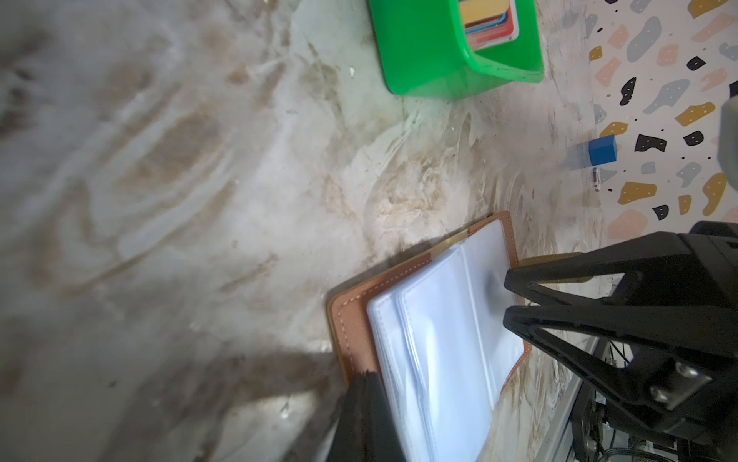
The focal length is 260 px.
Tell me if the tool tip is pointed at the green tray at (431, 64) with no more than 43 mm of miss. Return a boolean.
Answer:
false
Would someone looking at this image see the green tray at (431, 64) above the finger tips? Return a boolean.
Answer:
true
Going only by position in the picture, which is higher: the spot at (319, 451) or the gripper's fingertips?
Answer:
the gripper's fingertips
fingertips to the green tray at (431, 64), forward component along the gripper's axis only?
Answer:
5.3 cm
